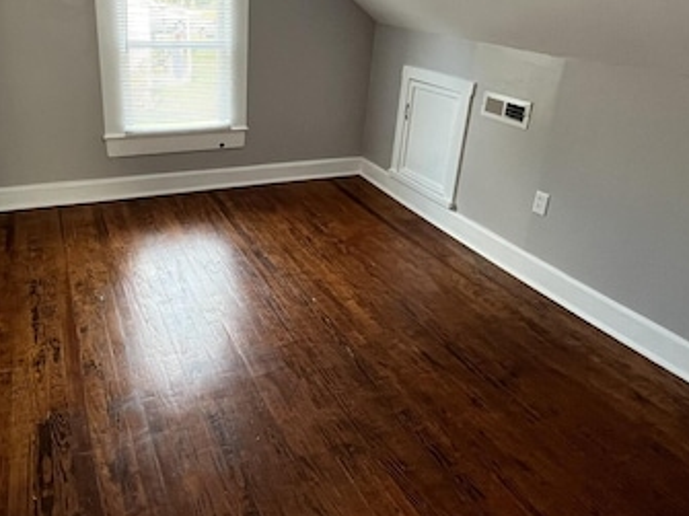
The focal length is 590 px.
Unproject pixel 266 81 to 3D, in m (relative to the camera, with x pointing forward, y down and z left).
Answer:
(3.87, -1.22, 0.55)

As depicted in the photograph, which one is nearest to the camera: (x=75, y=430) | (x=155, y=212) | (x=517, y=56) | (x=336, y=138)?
(x=75, y=430)

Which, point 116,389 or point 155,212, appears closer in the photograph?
point 116,389

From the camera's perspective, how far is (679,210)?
2.53 metres

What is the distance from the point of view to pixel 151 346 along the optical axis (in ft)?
7.88

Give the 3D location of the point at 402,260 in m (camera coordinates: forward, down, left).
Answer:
(3.35, -0.01, -0.30)

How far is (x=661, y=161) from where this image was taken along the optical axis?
2.55 m

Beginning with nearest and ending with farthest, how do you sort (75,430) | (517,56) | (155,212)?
(75,430) < (517,56) < (155,212)

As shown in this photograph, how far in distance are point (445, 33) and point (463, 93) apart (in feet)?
1.29

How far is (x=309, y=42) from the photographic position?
3.89 m

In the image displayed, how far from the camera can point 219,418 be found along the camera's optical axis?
2089 mm

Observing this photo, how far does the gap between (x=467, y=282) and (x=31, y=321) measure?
83.6 inches

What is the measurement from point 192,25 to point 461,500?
2.98 metres

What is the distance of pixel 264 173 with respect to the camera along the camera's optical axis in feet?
13.7

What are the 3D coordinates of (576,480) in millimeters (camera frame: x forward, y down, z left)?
(2049, 694, -726)

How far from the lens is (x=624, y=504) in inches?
78.1

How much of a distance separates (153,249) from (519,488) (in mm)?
2120

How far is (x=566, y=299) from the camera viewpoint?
3.06 meters

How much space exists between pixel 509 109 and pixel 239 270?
1666 millimetres

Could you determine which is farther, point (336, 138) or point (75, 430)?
point (336, 138)

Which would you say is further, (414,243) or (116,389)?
(414,243)

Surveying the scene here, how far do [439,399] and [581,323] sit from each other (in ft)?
3.24

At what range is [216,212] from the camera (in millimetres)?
3684
